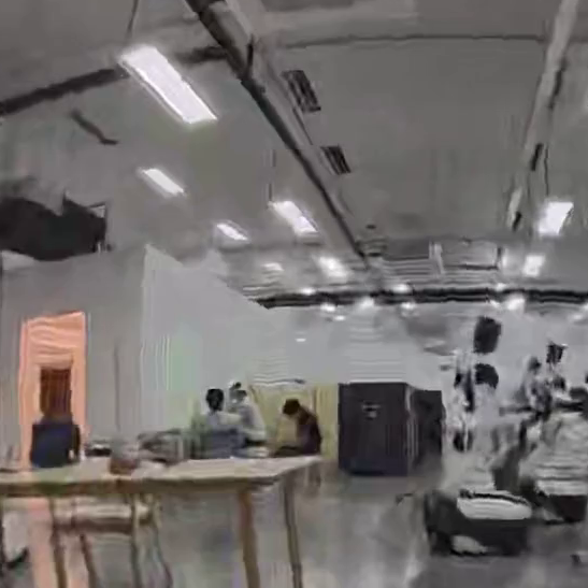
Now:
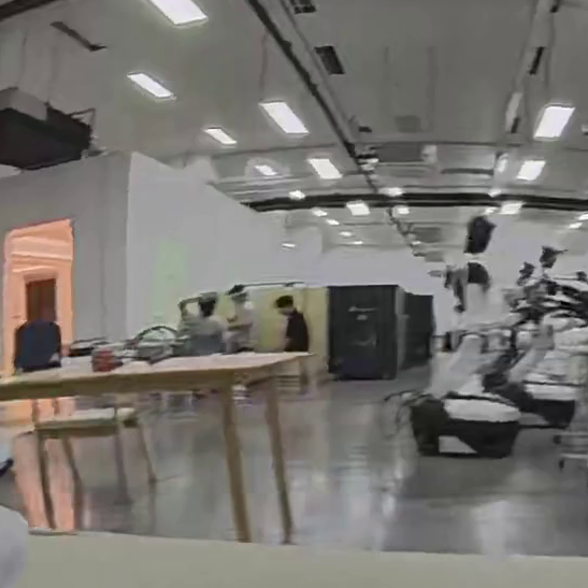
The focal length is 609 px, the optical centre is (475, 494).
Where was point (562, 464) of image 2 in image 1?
[575, 561]
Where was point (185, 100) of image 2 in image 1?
[196, 197]
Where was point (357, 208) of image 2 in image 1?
[364, 304]
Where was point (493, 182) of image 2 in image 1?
[497, 277]
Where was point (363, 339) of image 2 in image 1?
[374, 436]
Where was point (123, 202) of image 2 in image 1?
[136, 297]
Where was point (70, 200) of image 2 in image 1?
[84, 292]
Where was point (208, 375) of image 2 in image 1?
[223, 483]
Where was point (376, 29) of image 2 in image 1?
[381, 129]
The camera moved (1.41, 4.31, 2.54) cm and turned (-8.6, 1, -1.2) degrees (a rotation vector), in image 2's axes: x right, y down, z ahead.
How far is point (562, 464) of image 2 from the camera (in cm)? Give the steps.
In image 1: (575, 561)
Lens distortion: small
Corrected for the turn = (575, 561) rotated by (8.6, -1, 1.2) degrees = (563, 471)
Shift in y = 471 - 464 = 7 px, too small to triangulate
Estimated depth ≈ 375.0 cm
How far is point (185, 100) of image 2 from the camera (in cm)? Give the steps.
In image 1: (196, 197)
Lens distortion: too large to triangulate
Estimated depth ≈ 649.3 cm
